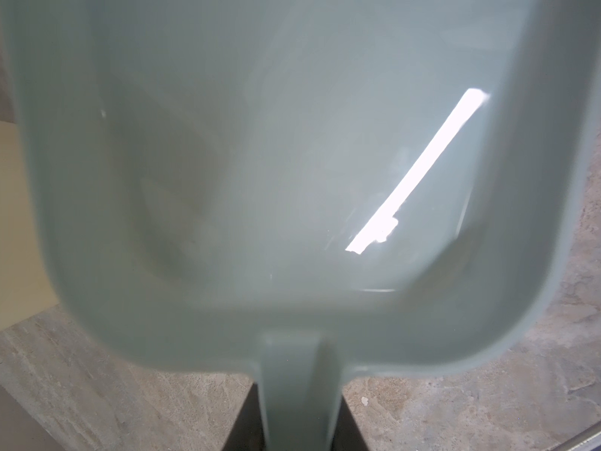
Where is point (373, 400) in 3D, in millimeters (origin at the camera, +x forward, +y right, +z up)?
(241, 71, -160)

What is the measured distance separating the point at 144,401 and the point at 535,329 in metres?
0.427

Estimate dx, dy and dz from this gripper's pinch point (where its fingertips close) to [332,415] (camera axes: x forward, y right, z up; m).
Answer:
(-0.017, 0.014, 0.002)

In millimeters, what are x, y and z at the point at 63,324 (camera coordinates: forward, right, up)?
(318, -318, -123)

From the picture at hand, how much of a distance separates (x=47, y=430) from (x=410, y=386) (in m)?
0.551

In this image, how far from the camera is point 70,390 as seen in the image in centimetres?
33.7

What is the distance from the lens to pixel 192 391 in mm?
288

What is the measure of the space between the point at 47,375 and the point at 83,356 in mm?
92

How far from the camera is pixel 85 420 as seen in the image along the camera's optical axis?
340 mm

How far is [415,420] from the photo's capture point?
23.5 centimetres

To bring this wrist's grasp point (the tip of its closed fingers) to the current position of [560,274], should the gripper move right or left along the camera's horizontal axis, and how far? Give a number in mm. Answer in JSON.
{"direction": "right", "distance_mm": 188}

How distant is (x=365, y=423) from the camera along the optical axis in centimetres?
24.6

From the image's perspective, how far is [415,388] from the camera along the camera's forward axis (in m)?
0.231

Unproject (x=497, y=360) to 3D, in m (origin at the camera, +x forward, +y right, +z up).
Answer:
(0.214, 0.166, -0.107)

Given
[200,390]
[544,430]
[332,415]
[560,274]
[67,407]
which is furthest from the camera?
[67,407]

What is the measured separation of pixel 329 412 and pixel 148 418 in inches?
14.33

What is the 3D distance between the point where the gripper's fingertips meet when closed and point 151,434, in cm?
36.0

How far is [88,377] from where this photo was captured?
12.74 inches

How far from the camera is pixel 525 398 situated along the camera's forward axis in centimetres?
21.3

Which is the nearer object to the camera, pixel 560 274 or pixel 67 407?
pixel 560 274

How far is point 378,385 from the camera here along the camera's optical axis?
0.781ft

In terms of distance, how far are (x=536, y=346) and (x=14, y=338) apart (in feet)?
2.076

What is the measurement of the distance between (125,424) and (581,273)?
0.517 meters

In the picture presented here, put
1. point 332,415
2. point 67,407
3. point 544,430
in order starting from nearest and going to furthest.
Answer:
point 332,415 < point 544,430 < point 67,407

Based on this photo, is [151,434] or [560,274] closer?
[560,274]

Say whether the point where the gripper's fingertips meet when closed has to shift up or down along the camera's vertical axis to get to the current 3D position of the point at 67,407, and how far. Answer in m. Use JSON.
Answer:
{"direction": "down", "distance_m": 0.196}

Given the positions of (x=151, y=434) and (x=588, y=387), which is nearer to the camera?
(x=588, y=387)
